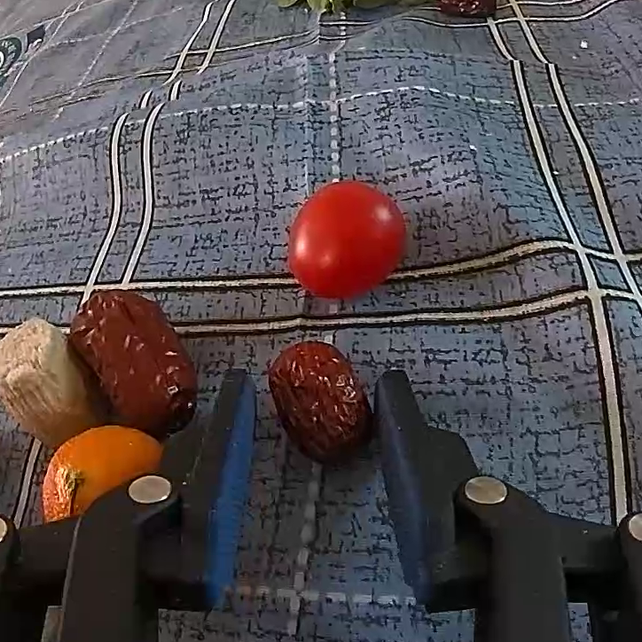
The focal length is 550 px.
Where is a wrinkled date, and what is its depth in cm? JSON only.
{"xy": [320, 401], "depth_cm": 11.7}
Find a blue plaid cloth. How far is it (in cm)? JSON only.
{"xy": [584, 166], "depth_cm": 15.7}
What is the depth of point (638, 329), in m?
0.12
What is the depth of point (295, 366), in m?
0.12
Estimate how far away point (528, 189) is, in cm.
15.4
